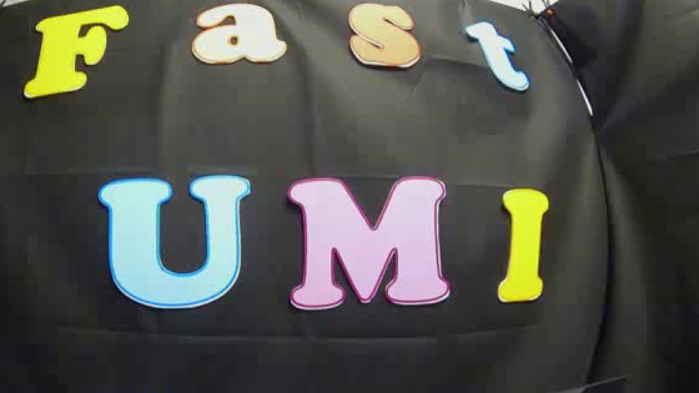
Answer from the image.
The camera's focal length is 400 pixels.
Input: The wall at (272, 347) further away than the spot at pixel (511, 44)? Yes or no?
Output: no
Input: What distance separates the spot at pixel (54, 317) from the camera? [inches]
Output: 25.9
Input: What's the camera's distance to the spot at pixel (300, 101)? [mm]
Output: 914
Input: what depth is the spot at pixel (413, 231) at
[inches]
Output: 35.5
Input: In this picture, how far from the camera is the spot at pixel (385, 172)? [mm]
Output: 920
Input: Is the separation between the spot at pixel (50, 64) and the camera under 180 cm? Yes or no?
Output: yes
